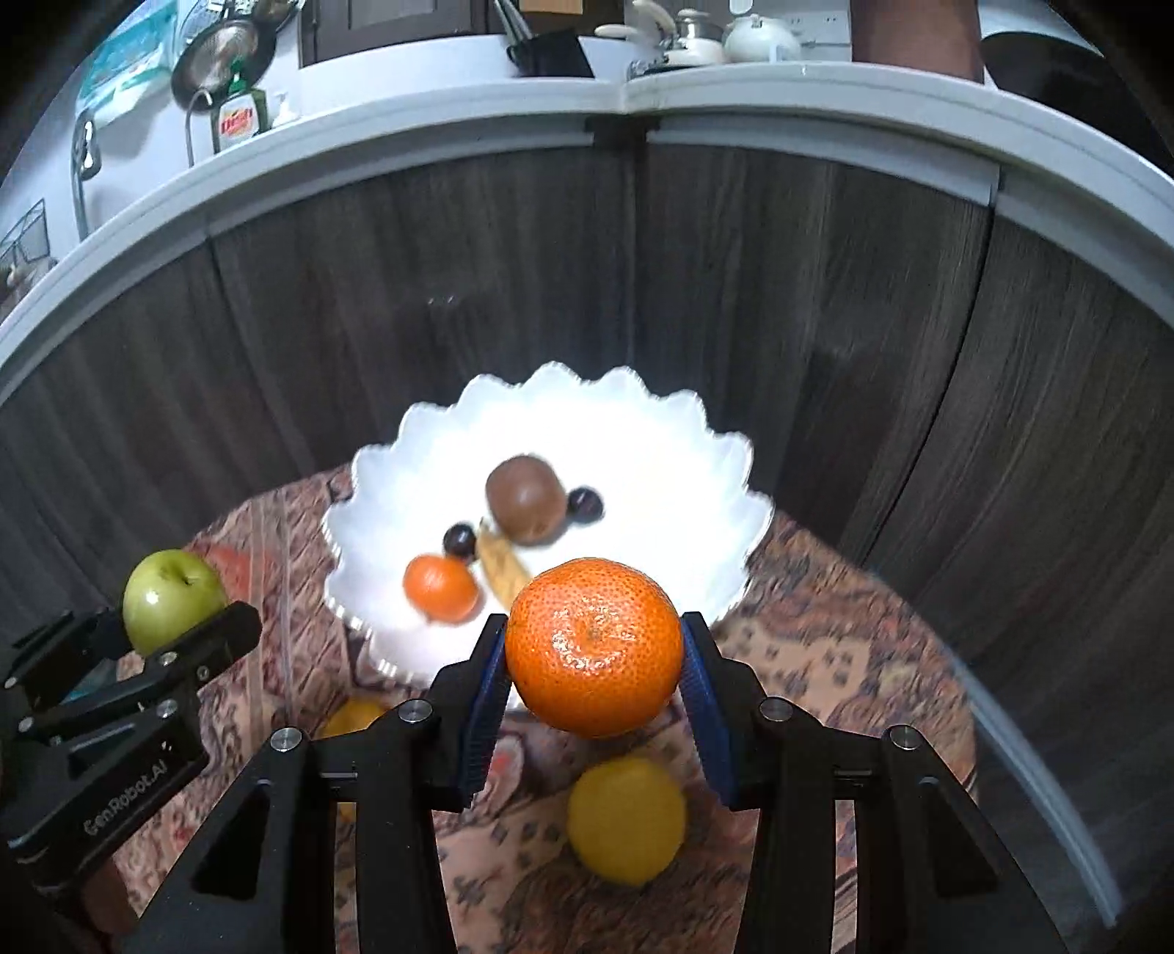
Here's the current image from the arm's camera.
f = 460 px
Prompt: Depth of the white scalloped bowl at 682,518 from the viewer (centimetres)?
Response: 31.6 centimetres or so.

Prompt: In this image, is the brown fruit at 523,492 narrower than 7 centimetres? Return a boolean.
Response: True

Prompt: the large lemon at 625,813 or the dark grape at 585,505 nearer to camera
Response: That's the large lemon.

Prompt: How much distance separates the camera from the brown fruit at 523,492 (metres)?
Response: Maybe 0.298 metres.

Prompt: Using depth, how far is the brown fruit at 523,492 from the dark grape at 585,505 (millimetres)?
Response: Around 47 millimetres.

